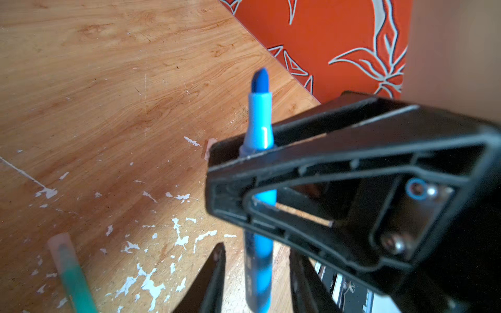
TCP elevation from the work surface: 17.9 cm
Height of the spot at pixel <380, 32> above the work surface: 19.0 cm
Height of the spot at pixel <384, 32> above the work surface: 19.5 cm
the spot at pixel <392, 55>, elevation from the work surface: 17.5 cm
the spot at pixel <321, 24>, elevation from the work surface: 11.8 cm
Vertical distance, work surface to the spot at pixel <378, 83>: 11.3 cm
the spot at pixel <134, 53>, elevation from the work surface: 0.0 cm
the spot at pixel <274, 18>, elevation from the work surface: 4.6 cm
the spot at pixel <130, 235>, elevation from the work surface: 0.0 cm
